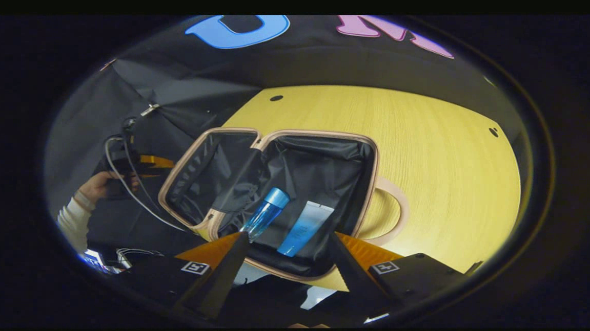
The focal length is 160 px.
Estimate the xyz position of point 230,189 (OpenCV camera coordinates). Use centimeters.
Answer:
(-11.4, 4.5, 25.5)

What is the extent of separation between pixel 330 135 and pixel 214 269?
0.287 m

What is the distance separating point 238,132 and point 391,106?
0.446 meters

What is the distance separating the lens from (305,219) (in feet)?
0.842

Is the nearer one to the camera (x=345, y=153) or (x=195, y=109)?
(x=345, y=153)

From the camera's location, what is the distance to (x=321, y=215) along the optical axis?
25.8 cm

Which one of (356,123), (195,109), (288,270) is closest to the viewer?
(288,270)

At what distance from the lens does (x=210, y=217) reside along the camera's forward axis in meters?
0.242

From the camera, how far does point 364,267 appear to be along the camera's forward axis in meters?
0.068

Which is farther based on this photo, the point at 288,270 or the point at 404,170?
the point at 404,170

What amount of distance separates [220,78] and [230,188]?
563 mm

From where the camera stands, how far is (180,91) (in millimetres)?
425

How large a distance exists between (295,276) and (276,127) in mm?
401

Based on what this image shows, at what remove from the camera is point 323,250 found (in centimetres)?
21.8

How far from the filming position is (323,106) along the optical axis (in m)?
0.427

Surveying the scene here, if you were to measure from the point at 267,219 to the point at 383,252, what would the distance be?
0.223m

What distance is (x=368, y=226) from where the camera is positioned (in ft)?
0.762

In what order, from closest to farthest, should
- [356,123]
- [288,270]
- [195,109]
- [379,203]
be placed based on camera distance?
1. [288,270]
2. [379,203]
3. [356,123]
4. [195,109]

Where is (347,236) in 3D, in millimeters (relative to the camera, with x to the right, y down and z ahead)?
(51, 73, 124)

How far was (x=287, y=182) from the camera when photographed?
1.022 feet

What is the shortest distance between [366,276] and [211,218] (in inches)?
10.63

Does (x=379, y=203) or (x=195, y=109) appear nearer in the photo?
(x=379, y=203)

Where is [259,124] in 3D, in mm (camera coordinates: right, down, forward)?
(-107, -150, 462)
